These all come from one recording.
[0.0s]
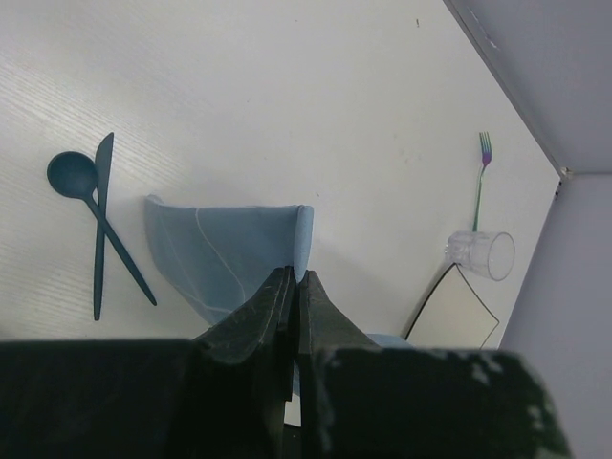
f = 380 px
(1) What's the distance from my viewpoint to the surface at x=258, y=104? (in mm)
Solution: Approx. 451 millimeters.
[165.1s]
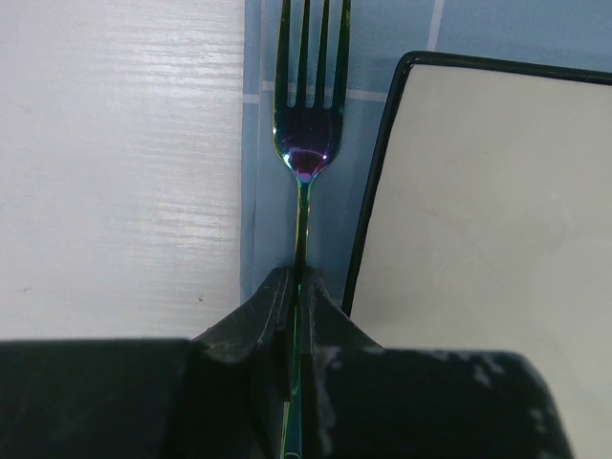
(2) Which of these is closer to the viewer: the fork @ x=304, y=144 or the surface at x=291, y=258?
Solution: The fork @ x=304, y=144.
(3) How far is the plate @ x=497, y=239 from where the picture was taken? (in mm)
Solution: Approx. 142 millimeters.
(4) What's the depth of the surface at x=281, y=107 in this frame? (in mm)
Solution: Approx. 120 millimeters.
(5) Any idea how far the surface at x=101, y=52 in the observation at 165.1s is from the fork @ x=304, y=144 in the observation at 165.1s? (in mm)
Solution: Approx. 71 millimeters.
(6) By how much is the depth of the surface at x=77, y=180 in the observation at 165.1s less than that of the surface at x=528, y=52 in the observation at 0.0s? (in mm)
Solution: 542 millimeters.
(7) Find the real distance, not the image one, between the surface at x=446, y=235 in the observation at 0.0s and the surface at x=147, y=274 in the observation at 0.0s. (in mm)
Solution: Approx. 503 millimeters.
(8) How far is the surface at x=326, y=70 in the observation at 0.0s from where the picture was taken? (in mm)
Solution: Approx. 498 millimeters.
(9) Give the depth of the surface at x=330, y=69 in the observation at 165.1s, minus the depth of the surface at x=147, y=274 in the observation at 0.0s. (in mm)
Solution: -282 millimeters.
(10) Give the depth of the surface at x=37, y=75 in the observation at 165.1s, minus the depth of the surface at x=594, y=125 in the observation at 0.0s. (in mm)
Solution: -645 millimeters.
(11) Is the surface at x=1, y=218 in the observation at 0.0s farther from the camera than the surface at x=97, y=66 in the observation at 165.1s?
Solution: Yes.
